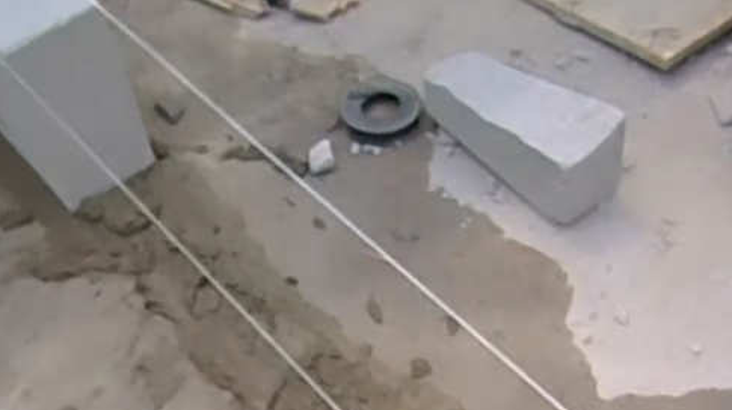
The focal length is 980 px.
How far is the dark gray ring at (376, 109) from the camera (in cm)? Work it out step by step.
Opposite edges: (340, 110), (422, 110)
Physical span ≈ 8.5 cm
Span in pixels = 422 − 340 = 82 px
Distance from the camera = focal length × physical span / span in pixels = 980 × 8.5 / 82 = 101.6 cm
